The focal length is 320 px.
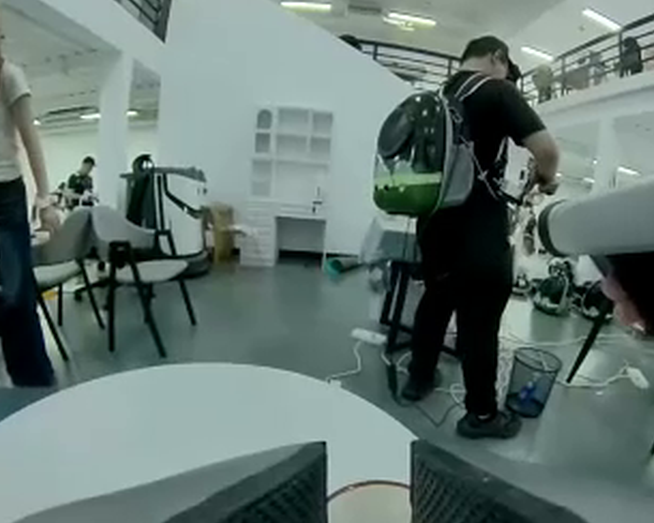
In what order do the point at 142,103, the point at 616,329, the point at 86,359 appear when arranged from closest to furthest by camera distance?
the point at 86,359 < the point at 616,329 < the point at 142,103

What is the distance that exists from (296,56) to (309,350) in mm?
4181

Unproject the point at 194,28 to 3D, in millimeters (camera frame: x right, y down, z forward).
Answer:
(-2026, -3437, 4182)

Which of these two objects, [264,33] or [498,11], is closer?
[264,33]

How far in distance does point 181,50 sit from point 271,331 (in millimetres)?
4412

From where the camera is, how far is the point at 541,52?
7740mm

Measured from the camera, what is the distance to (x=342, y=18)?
836.4 centimetres

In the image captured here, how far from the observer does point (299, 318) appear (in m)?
2.74

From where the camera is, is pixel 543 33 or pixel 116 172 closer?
pixel 116 172

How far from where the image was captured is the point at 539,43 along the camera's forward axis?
24.126 ft

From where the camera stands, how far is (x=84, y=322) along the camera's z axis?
2.31 m

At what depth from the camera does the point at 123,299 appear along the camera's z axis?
9.394 ft

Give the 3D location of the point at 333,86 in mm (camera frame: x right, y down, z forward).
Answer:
(51, -2546, 4456)

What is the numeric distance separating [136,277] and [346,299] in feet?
6.63

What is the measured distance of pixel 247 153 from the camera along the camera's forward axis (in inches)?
177.12

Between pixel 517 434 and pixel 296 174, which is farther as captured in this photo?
pixel 296 174

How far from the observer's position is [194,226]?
3574 mm

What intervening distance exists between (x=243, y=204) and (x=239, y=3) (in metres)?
3.06

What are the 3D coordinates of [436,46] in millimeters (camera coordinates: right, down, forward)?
(3181, -6720, 8690)

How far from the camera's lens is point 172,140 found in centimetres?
442.6

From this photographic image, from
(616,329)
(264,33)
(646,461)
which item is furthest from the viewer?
(264,33)

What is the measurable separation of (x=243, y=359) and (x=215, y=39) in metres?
4.58

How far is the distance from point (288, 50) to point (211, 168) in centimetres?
202.7
